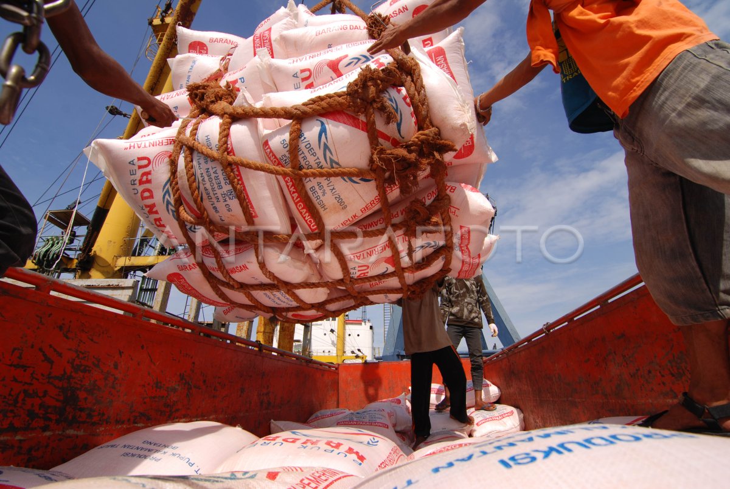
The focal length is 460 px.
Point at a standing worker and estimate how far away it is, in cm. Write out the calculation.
Pixel: (428, 355)
Edge pixels: (424, 294), (427, 437)
Size in pixels = sqrt((427 - 424)**2 + (437 - 294)**2) = 143 px
True size ~ 112.6 cm
Distance = focal length * true size / size in pixels = 460 * 112.6 / 143 = 362.2 cm
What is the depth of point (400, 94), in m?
2.262
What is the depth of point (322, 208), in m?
2.325
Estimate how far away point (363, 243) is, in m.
2.453
